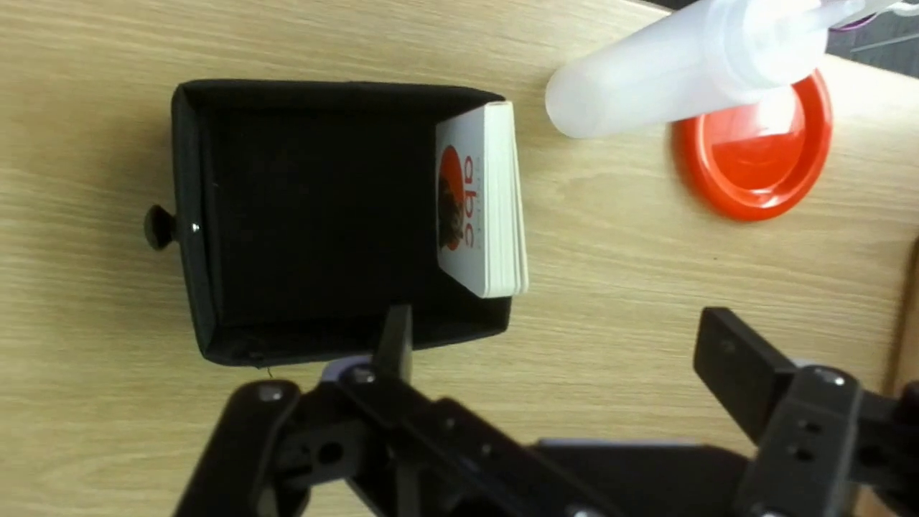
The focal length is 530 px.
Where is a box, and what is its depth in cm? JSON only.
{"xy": [301, 227], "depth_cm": 32.6}
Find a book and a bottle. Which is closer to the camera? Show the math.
Book: at (479, 207), depth ≈ 25.4 cm
Bottle: at (732, 49), depth ≈ 21.9 cm
Compare the depths: 21.9 < 25.4
Closer to the camera: bottle
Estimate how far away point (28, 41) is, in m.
0.278
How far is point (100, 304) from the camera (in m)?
0.308
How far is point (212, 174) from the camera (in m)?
0.305
